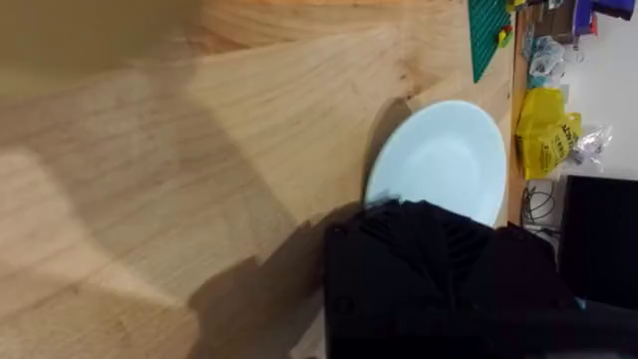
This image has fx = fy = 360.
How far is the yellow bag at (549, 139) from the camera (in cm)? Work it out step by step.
Actual size ~ 36.0 cm
Opposite edges: (549, 89), (549, 172)
Size in pixels = 172 - 89 = 83 px
Depth = focal length * actual size / size in pixels = 360 * 36.0 / 83 = 156.1 cm
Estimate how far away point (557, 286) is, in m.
0.124
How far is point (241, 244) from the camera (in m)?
0.128
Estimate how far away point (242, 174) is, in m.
0.126
